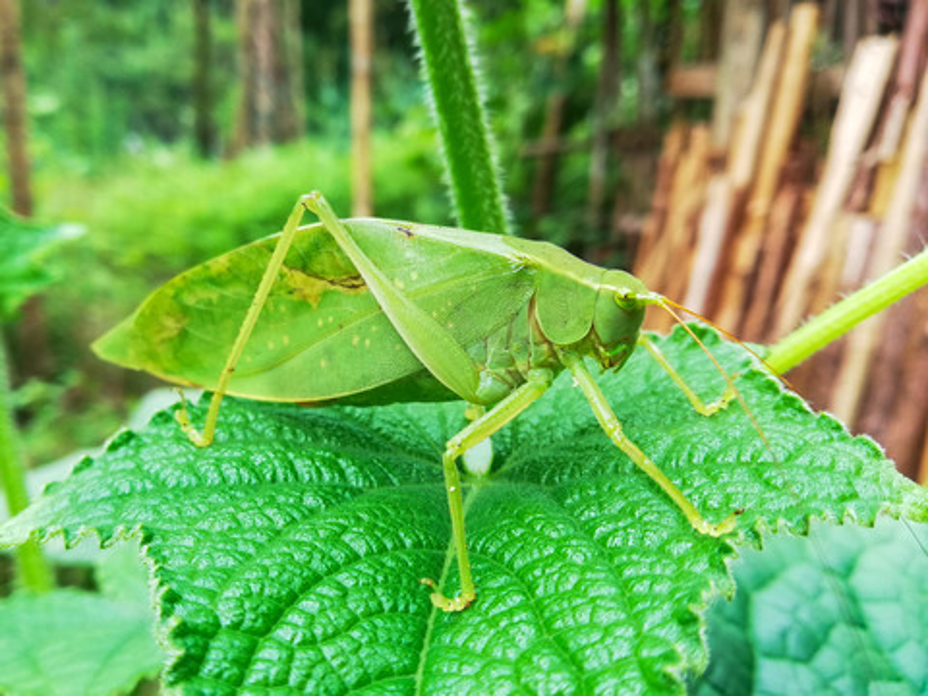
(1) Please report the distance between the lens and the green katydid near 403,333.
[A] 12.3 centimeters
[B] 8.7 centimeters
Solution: A
